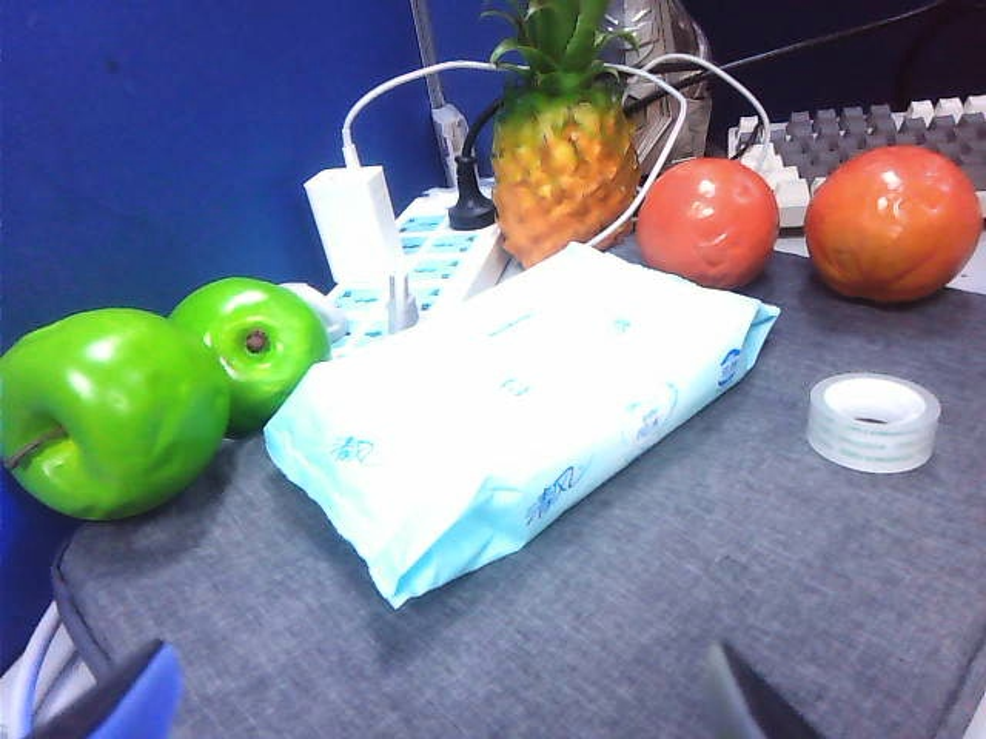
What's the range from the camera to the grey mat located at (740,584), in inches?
Depth: 9.4 inches.
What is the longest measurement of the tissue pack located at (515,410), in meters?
Maybe 0.213 meters.
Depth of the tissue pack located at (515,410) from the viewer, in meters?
Roughly 0.268 meters.
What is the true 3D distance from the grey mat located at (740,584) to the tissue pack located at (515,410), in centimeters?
Roughly 10.0 centimeters.
